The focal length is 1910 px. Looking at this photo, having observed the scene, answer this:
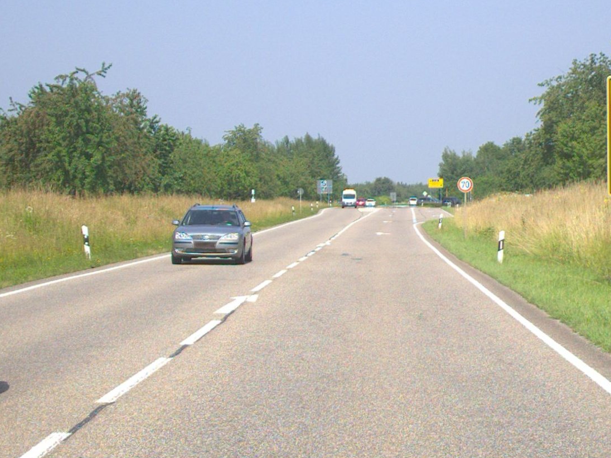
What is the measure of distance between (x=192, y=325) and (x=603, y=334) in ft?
16.8

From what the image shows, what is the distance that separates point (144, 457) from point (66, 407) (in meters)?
2.71

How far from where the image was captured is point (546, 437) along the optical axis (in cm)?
1249

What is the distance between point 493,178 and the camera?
74.7 metres

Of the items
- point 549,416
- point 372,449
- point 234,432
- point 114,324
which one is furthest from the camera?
point 114,324

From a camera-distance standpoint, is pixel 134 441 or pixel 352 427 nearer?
pixel 134 441

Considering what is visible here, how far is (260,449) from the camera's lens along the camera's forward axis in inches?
465

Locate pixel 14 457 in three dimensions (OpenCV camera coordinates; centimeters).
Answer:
(-172, 135, 1139)

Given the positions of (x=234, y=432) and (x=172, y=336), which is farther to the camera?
(x=172, y=336)

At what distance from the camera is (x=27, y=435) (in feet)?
40.8

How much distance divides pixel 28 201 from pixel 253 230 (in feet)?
38.9

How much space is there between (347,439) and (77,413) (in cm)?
231

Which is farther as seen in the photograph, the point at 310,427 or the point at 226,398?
the point at 226,398

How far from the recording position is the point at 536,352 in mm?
19518

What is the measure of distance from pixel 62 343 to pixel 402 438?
8.42 m

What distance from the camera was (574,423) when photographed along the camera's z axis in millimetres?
13330

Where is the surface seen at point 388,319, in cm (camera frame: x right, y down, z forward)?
(109, 118, 2501)

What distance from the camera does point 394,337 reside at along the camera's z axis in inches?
847

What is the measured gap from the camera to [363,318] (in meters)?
24.9

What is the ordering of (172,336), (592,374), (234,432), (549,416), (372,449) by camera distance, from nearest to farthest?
(372,449)
(234,432)
(549,416)
(592,374)
(172,336)

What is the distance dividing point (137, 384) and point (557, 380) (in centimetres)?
364

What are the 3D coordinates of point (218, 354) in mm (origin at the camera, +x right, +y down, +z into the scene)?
(-848, 1224, 18748)

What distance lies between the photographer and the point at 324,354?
1907cm
